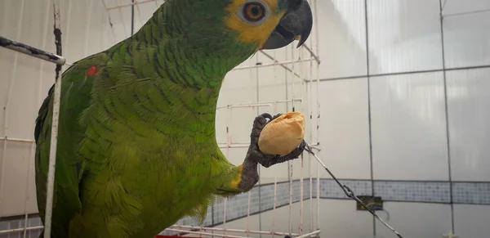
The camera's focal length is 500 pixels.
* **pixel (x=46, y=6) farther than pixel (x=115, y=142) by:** 13 cm.
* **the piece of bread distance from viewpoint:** 46 cm.
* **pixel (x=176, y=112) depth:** 44 cm.
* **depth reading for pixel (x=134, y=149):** 43 cm.
